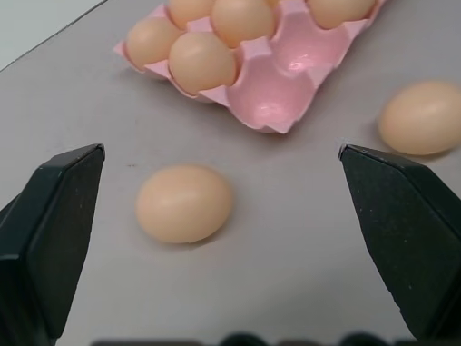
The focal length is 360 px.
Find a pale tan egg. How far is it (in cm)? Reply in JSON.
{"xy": [429, 118], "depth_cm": 16.9}
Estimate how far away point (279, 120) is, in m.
0.211
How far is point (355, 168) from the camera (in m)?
0.096
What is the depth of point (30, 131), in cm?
24.5
